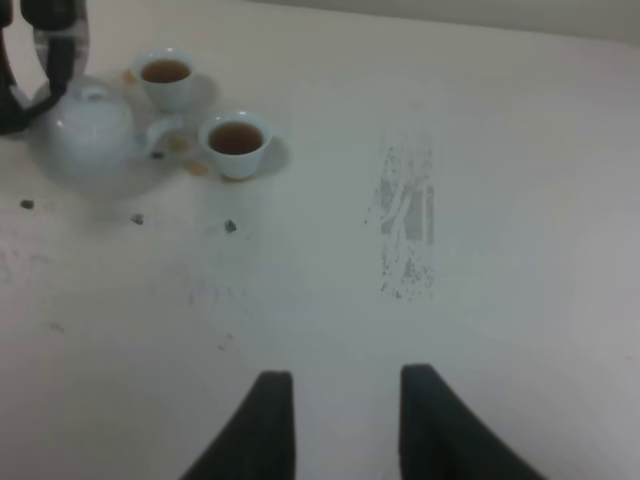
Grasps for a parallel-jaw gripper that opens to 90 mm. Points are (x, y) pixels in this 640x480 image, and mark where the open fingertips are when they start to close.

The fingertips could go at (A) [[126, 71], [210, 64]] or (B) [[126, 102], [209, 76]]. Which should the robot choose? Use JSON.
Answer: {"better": "B", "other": "slips"}

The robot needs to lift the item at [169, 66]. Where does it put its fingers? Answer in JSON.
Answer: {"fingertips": [[127, 96], [209, 83]]}

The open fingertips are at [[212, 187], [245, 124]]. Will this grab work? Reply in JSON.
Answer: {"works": true}

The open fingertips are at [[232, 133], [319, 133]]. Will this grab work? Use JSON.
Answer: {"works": false, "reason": "finger_hits_object"}

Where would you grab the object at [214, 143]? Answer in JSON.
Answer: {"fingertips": [[191, 160], [284, 151]]}

